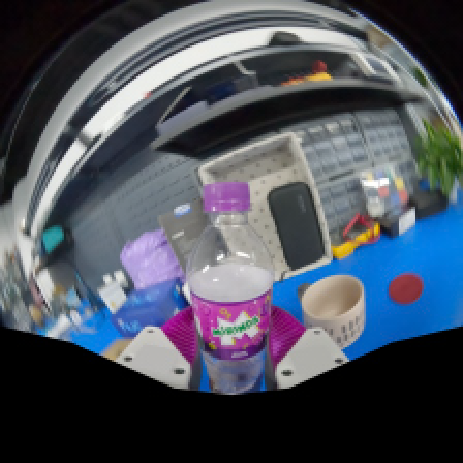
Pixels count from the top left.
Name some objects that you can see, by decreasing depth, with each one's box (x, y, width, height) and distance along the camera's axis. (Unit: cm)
purple plastic bag: [120, 229, 64, 60]; 51.3 cm
gray cardboard box: [157, 198, 52, 73]; 48.8 cm
beige storage bin: [196, 132, 137, 147]; 46.0 cm
black speaker: [269, 182, 56, 89]; 40.5 cm
yellow tool: [331, 223, 49, 37]; 40.5 cm
blue box: [112, 279, 76, 58]; 35.0 cm
beige ceramic mug: [298, 275, 68, 74]; 24.9 cm
white small bottle: [186, 182, 87, 213]; 9.3 cm

